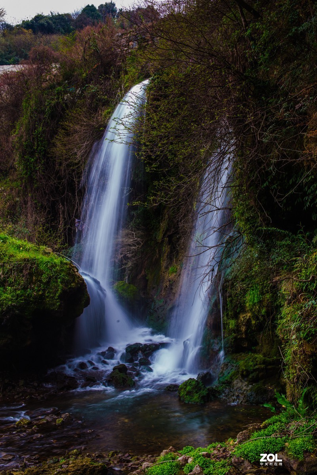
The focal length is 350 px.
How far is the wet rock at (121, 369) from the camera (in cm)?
766.0
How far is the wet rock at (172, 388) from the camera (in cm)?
677.3
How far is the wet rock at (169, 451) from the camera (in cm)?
416.4
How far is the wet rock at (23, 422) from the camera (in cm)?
537.5
